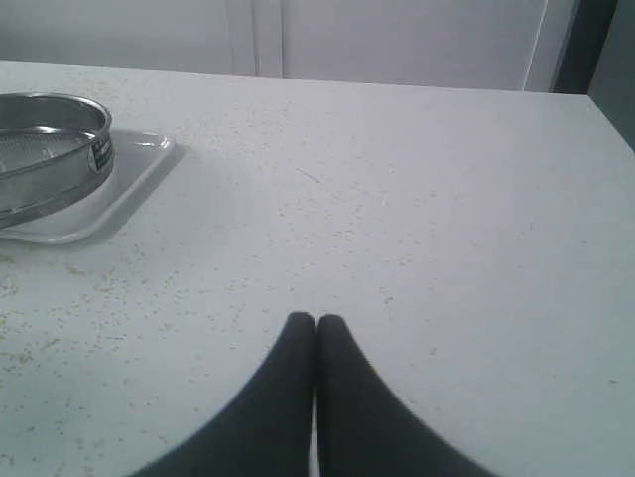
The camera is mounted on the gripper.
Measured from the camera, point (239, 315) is 346 millimeters away.
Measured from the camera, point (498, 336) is 332 millimeters away.
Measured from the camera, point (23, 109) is 520 millimeters away.
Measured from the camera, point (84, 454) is 266 millimeters away.
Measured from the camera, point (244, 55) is 944 millimeters away.
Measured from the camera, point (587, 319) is 344 millimeters away.
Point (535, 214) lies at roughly 446 millimeters from the camera.
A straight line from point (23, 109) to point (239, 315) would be 358 millimeters long.
